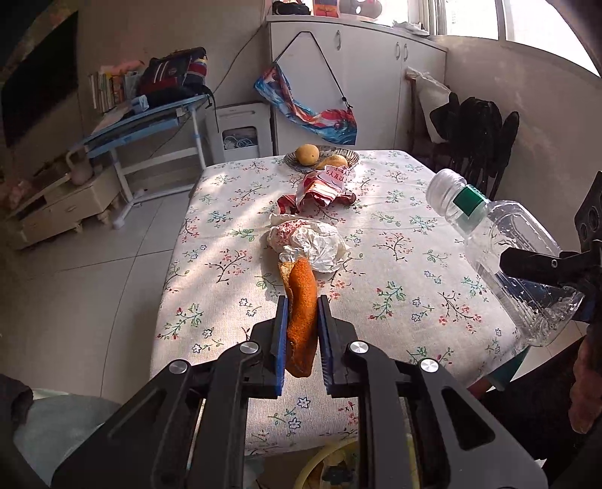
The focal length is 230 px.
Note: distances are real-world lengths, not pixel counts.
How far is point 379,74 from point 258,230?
4.431ft

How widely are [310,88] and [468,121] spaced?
0.867 m

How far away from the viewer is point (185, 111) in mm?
869

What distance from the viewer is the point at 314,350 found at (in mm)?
102

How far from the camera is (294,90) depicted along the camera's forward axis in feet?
3.462

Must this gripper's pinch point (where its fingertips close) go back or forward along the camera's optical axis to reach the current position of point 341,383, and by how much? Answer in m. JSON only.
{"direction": "back", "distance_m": 0.066}

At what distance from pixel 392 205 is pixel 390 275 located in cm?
15.0

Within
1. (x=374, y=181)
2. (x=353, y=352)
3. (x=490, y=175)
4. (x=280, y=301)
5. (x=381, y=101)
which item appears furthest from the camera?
(x=381, y=101)

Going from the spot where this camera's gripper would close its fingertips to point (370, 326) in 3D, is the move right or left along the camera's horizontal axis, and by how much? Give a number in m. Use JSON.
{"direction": "right", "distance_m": 0.063}

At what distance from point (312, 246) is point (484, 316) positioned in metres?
0.202

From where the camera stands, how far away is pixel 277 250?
25.5 centimetres

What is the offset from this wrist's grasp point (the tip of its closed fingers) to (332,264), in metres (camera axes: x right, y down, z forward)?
(0.034, -0.014, 0.107)

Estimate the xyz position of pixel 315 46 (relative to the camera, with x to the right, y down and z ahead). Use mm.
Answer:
(87, -1054, 900)

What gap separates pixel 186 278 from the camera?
23.4cm

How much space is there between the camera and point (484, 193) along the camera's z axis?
94.0 centimetres

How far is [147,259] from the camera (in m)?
0.885

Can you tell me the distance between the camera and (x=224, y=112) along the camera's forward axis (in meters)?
1.056

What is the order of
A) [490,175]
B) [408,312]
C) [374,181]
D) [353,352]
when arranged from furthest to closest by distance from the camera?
[490,175] > [374,181] > [408,312] > [353,352]

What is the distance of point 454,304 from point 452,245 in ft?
0.334

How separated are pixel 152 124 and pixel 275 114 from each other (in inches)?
26.01

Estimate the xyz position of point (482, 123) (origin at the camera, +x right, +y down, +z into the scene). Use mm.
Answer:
(855, -566, 718)

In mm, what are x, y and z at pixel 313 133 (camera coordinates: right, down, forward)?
(79, -642, 1234)

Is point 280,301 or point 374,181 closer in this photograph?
point 280,301

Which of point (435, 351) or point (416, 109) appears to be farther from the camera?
point (416, 109)

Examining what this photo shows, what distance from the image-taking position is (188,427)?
0.162ft

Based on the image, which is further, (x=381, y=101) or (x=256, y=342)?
(x=381, y=101)

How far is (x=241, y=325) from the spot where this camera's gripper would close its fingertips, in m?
0.091
